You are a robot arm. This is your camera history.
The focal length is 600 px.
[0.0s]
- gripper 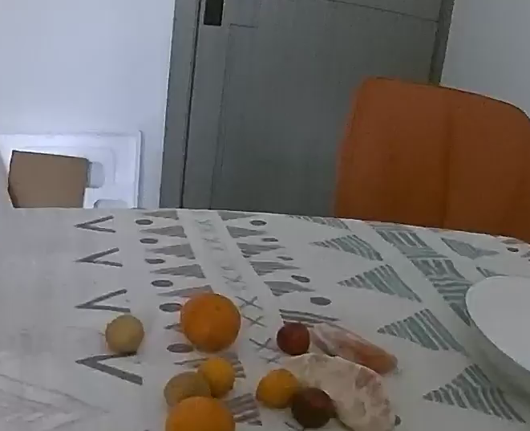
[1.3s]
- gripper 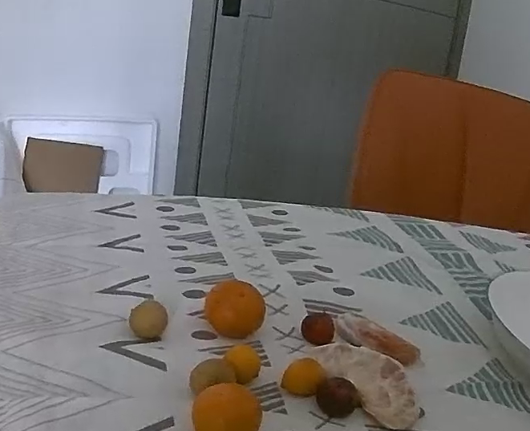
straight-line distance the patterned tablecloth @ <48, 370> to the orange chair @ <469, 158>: 85 centimeters
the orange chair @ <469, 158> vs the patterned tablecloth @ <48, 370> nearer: The patterned tablecloth
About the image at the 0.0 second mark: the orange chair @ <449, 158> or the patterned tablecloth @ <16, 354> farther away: The orange chair
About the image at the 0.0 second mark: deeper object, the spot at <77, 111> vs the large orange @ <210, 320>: The spot at <77, 111>
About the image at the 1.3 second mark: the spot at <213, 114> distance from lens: 183 centimeters
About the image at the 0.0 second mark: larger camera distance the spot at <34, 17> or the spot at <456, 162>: The spot at <34, 17>
